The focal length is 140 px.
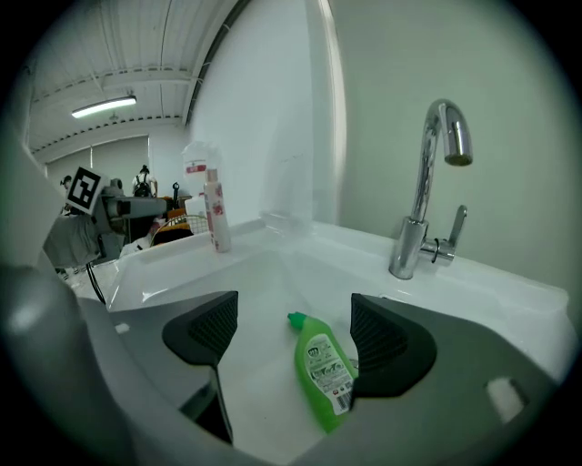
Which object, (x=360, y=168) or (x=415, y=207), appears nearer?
(x=415, y=207)

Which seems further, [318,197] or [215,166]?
[215,166]

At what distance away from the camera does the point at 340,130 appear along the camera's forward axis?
0.39 m

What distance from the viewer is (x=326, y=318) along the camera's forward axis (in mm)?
261

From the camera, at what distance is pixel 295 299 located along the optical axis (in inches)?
12.47

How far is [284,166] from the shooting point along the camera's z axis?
441 mm

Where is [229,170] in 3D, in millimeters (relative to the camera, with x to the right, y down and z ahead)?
(-408, -375, 811)

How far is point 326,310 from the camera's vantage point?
0.871 ft

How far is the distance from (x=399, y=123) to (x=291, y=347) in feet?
2.03

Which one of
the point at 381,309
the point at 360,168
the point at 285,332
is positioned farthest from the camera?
the point at 360,168

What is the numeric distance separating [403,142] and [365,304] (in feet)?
1.49

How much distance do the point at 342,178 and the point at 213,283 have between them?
488mm

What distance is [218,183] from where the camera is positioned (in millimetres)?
299

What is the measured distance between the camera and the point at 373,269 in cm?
23.6

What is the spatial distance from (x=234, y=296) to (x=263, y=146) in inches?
22.46

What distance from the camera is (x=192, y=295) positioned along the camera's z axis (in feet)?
0.74

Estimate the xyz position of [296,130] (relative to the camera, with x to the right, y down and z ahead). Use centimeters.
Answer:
(1.1, -29.7, 36.7)

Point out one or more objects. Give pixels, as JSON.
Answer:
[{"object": "bottle", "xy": [325, 369]}]
